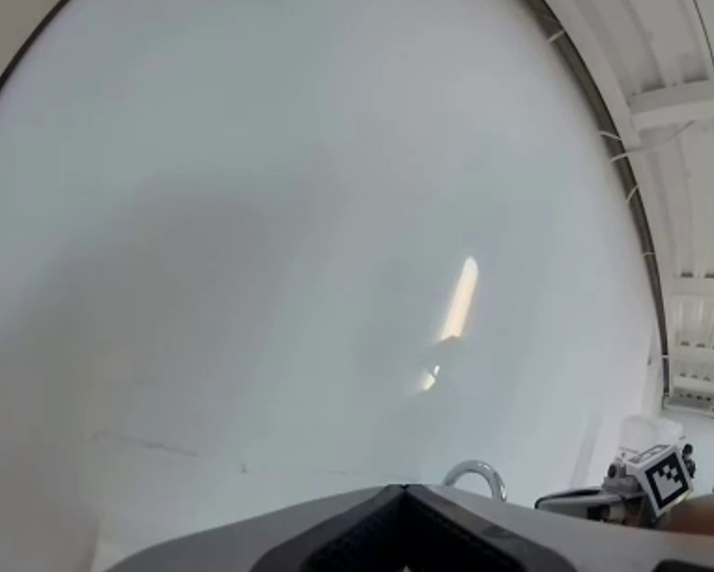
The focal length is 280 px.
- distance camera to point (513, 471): 64.8 cm
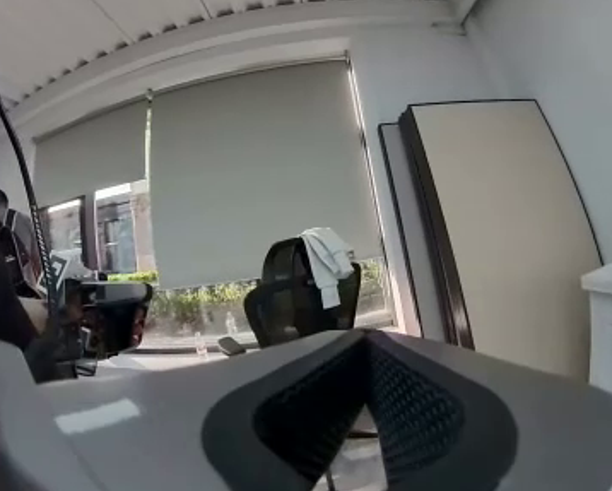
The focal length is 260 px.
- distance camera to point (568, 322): 88.0 cm
